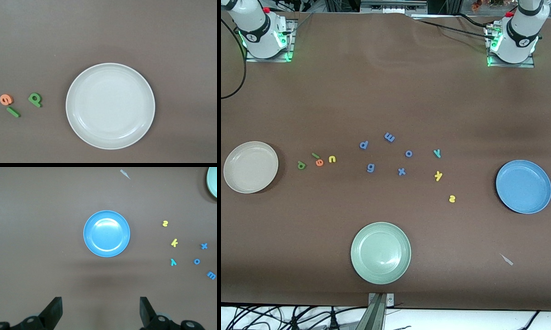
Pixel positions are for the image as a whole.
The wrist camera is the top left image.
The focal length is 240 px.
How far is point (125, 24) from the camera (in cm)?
51.9
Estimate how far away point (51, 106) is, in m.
0.56
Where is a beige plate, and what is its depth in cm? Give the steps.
Location: (110, 106)
Endpoints: (65, 106), (155, 106)
Size in pixels = 155 - 65 = 90 px
True size ≈ 19.9 cm
Distance from the camera = focal length * true size / size in pixels = 240 * 19.9 / 90 = 53.1 cm
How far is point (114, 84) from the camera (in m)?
0.54
